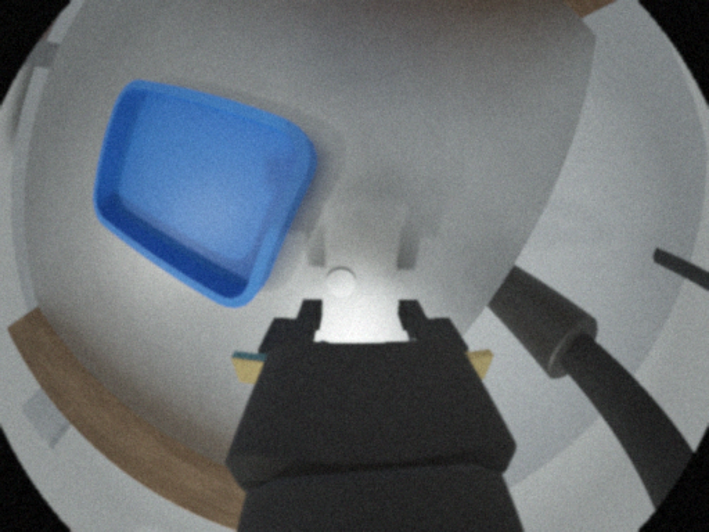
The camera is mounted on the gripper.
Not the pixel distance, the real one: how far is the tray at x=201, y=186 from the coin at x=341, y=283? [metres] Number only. 0.129
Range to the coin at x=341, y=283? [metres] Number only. 0.173
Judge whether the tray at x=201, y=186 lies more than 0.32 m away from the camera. No
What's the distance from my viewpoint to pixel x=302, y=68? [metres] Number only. 0.124
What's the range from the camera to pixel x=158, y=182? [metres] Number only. 0.144
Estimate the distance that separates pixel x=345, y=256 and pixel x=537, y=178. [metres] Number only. 0.169
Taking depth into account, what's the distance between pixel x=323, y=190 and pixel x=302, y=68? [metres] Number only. 0.092
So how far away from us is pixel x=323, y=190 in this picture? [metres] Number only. 0.154
